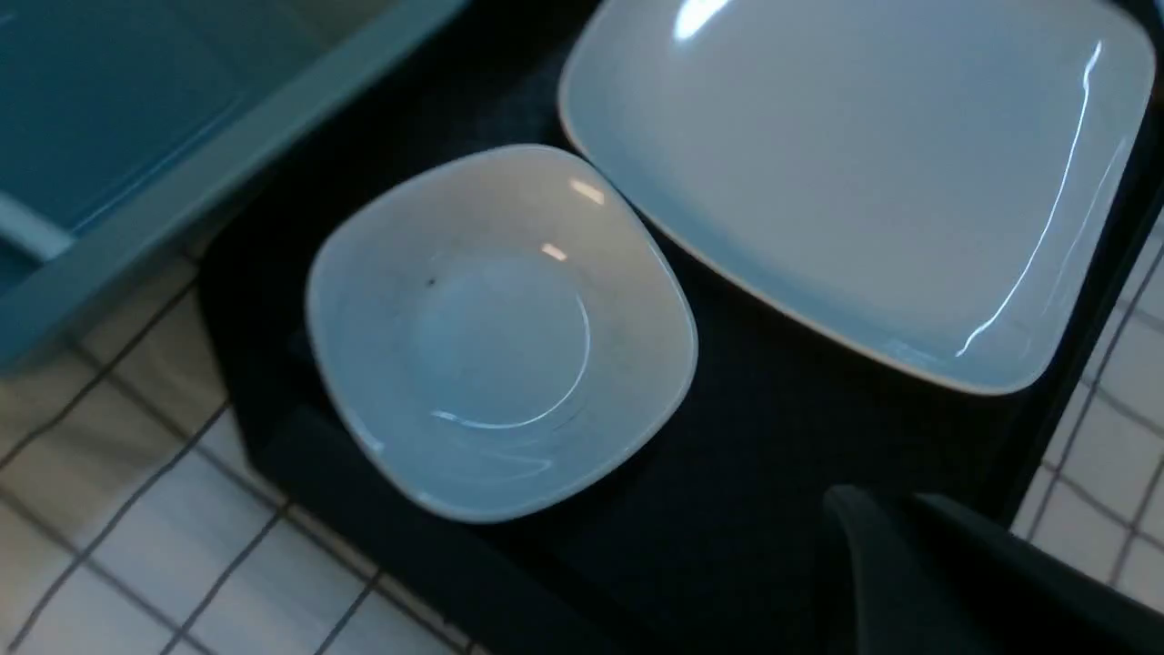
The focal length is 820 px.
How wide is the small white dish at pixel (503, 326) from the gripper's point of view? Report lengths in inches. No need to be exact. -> 5 in
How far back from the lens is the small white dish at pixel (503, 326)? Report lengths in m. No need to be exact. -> 0.31 m
